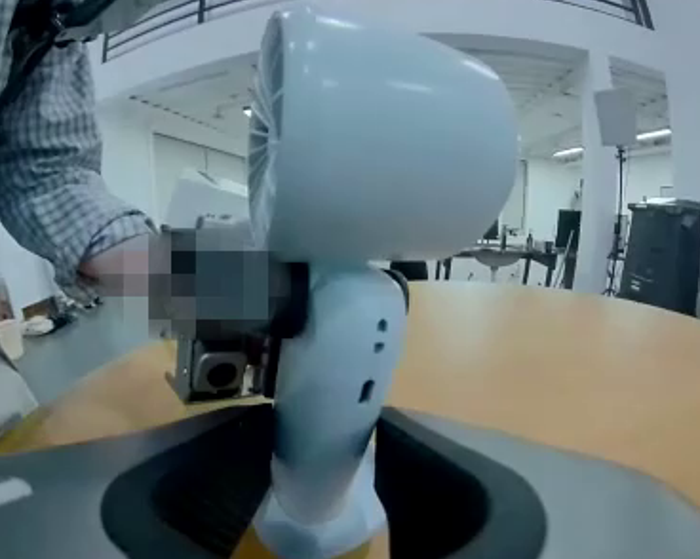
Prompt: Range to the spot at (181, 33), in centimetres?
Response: 180.9 centimetres

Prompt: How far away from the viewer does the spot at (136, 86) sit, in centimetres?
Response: 203.3 centimetres

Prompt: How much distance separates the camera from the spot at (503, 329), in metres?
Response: 0.393 metres

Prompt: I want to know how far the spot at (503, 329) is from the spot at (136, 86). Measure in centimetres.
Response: 342.3 centimetres

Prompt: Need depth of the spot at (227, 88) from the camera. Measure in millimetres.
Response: 2741 millimetres

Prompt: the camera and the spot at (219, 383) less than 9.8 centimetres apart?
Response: no

